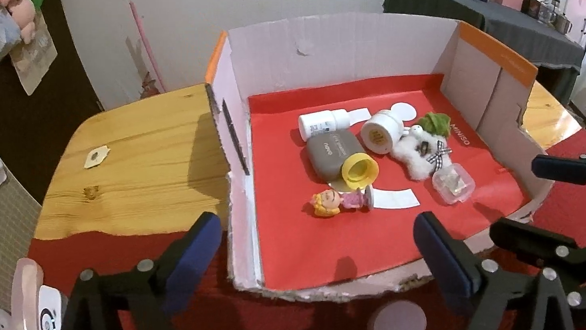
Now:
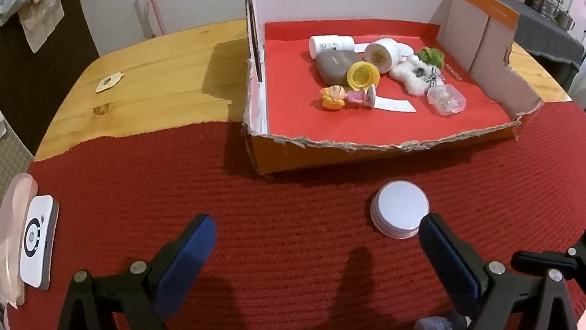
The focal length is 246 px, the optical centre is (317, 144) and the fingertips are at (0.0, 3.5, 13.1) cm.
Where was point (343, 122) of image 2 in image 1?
[340, 234]
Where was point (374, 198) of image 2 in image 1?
[371, 322]
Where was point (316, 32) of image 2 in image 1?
[306, 106]
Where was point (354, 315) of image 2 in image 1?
out of view
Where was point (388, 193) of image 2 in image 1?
[385, 317]
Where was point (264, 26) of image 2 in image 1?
[247, 101]
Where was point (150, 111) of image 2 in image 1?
[138, 205]
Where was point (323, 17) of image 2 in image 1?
[313, 83]
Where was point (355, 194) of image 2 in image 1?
[351, 316]
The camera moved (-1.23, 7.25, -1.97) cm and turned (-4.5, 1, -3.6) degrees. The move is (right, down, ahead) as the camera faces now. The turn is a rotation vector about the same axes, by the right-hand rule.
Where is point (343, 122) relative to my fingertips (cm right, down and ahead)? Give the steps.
Match in image 1: (340, 234)
Lens distortion: small
Without the rotation = (340, 234) rotated by (4.5, -1, 3.6) degrees = (330, 214)
Parallax in y = 214 − 122 = 92 px
Pixels from centre = 214 − 144 = 70 px
Depth = (focal length × move down − pixels from centre × move ahead) ÷ parallax = (246 × 7.25 − 70 × (-1.97)) ÷ 92 = (1783.5 − (-137.9)) ÷ 92 = 1921.4 ÷ 92 = 20.9 cm
Right of the camera = (x − centre x) × depth ÷ focal length = (343 − 317) × 20.9 ÷ 246 = 2.2 cm
Down from the camera = (y − centre y) × depth ÷ focal length = (122 − 144) × 20.9 ÷ 246 = -1.9 cm
Offset = (right, down, depth) − fingertips = (2.2, -1.9, 20.9) − (0.0, 3.5, 13.1) = (2.2, -5.4, 7.8) cm
Between the fingers? no
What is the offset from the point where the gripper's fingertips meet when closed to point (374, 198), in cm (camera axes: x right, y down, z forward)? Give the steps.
Match in image 1: (371, 322)
Lens distortion: too large to triangulate
Depth by eye ≈ 16.0 cm
Right of the camera ≈ 3.9 cm
Down from the camera ≈ 3.6 cm
Offset = (right, down, depth) − fingertips = (3.9, 3.6, 16.0) − (0.0, 3.5, 13.1) = (3.9, 0.1, 2.9) cm
Between the fingers? no
